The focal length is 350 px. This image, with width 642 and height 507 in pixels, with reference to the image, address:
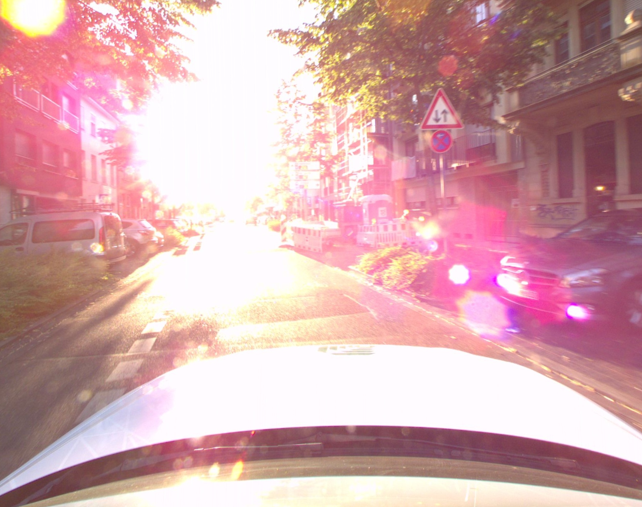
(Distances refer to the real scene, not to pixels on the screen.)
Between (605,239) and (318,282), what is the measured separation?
5378 millimetres

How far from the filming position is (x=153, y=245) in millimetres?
15045

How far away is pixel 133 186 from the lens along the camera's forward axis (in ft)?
122

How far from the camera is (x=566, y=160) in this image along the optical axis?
1075cm

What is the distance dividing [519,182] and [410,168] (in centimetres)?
735

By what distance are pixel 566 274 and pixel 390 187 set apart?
18.6 meters

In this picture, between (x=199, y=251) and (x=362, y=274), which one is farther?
(x=199, y=251)

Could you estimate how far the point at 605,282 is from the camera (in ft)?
13.0

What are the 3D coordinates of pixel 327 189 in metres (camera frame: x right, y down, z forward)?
(0.85, -7.06, 38.93)

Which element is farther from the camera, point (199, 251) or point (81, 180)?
point (81, 180)

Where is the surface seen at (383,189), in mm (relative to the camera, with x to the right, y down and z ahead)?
(4488, -4472, 24274)

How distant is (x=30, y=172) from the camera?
6171 mm

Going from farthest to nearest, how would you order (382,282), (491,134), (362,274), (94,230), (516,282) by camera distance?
(491,134)
(94,230)
(362,274)
(382,282)
(516,282)

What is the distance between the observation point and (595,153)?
12.5 m

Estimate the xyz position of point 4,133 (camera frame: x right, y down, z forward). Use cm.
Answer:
(-1420, -539, 1635)

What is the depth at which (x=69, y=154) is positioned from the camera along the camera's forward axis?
23.3 metres

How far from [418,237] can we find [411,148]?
8.74 m

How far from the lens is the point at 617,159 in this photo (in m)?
9.04

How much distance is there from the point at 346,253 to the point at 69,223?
8491 millimetres

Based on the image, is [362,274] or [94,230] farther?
[94,230]

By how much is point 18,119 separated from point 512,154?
15027 mm

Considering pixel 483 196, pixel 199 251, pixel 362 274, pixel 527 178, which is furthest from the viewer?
pixel 199 251

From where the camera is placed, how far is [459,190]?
1592 cm
